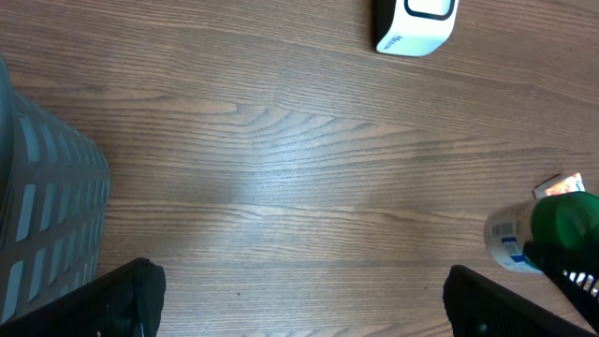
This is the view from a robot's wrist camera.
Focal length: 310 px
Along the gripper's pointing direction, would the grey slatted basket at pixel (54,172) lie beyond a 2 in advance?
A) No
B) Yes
B
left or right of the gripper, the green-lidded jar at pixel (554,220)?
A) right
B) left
A
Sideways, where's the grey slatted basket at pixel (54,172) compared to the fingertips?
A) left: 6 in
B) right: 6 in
A
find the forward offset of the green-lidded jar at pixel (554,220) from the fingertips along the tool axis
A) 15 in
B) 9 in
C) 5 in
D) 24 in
C
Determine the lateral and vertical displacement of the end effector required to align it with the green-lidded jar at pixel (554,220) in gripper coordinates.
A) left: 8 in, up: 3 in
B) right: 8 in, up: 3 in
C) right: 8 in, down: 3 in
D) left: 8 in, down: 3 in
C
